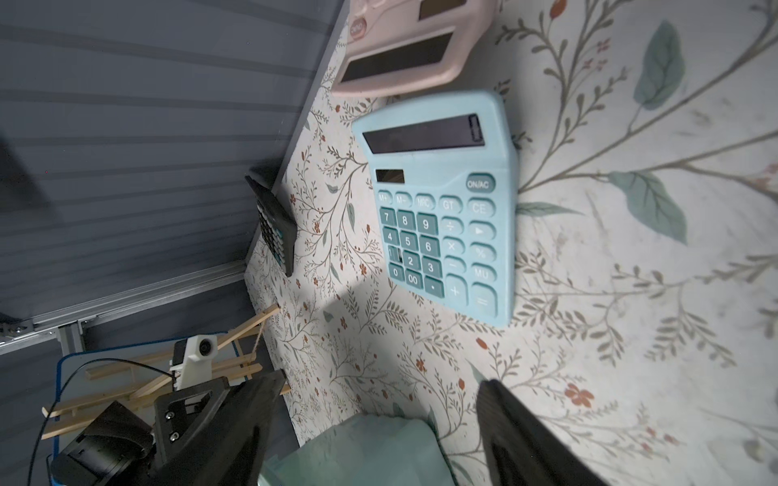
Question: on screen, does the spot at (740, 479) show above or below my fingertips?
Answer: The spot at (740, 479) appears below the fingertips in the shot.

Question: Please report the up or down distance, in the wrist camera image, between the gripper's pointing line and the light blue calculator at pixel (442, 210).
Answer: The light blue calculator at pixel (442, 210) is 19 millimeters up.

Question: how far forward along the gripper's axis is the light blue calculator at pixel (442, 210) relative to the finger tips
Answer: About 116 millimeters, forward only.

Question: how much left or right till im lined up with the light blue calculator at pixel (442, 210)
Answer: 44 millimeters right to line up with the light blue calculator at pixel (442, 210).

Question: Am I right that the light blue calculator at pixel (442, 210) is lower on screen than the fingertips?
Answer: No.

